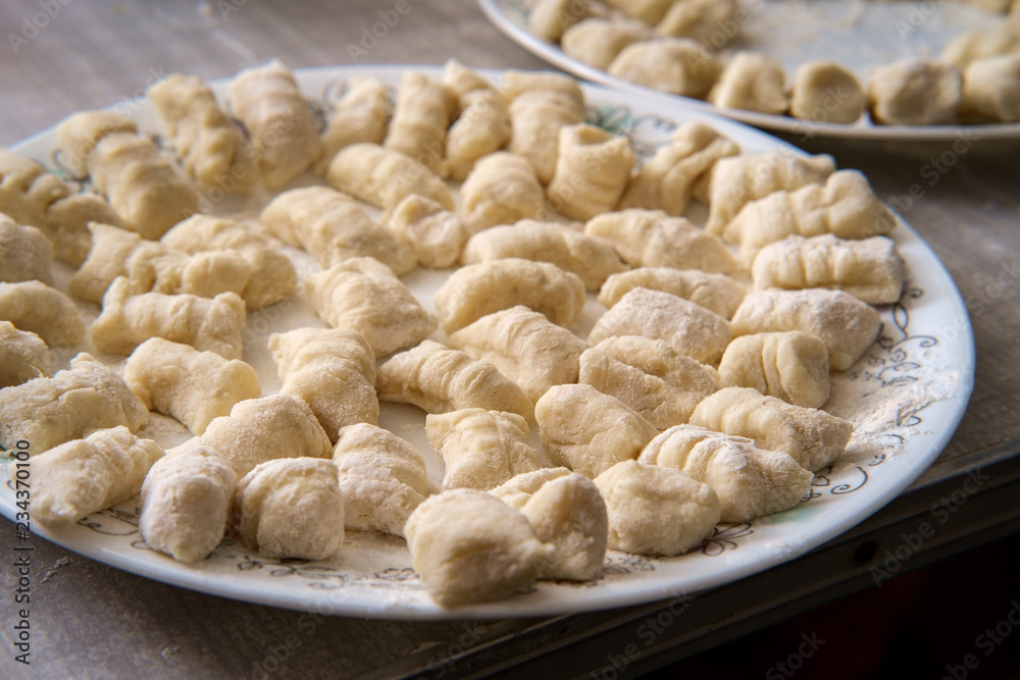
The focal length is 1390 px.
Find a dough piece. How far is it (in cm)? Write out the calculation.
Location: (731, 470)
Edge pixels: (650, 441), (803, 497)
Apparent size = sqrt((803 - 650)^2 + (497 - 441)^2) = 163 px
Actual size ≈ 4.0 cm
Depth = focal length * actual size / apparent size = 1390 * 4.0 / 163 = 34.1 cm
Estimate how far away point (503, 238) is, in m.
0.437
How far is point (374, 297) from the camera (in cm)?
40.7
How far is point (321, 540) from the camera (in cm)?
32.3
